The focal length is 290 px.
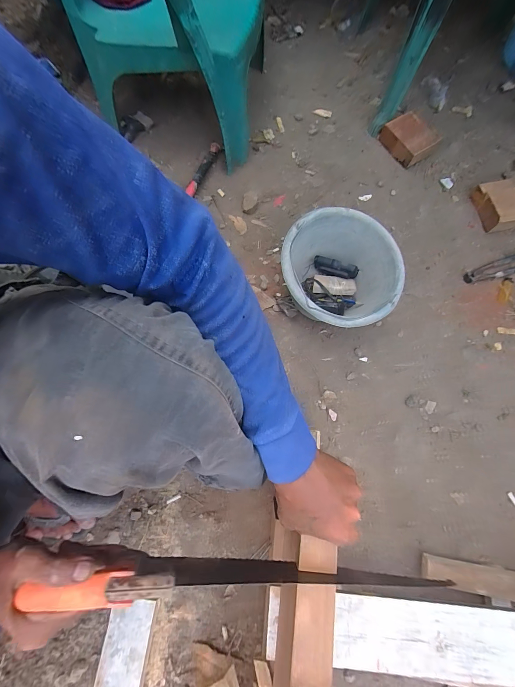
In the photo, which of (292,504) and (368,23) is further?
(368,23)

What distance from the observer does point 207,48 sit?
549 mm

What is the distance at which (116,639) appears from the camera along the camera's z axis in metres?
0.54

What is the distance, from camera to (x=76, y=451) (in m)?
0.15

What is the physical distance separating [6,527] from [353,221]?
29.97 inches

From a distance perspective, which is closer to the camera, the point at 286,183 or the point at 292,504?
the point at 292,504

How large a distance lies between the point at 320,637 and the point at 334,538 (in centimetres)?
10.5

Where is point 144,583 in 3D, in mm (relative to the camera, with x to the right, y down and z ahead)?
(-113, 238, 308)

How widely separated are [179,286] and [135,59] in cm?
75.1

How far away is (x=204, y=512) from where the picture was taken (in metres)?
0.62

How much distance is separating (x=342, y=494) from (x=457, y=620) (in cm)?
32.7

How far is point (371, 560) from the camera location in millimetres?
575

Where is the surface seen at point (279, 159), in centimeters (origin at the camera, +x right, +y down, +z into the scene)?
(6.5, -53.2, 81.1)

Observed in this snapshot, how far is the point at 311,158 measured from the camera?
80.7 centimetres

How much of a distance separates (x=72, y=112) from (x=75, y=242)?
0.06 meters

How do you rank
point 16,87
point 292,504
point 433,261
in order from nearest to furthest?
point 16,87 < point 292,504 < point 433,261

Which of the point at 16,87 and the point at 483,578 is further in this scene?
the point at 483,578

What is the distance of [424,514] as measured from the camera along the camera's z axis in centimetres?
60.6

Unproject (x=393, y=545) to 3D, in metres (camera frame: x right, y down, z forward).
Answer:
(0.269, 0.393, 0.586)

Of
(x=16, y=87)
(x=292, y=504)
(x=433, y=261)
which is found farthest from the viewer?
(x=433, y=261)

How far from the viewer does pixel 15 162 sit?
0.13m

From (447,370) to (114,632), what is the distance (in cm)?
83.3

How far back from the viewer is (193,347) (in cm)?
19.3
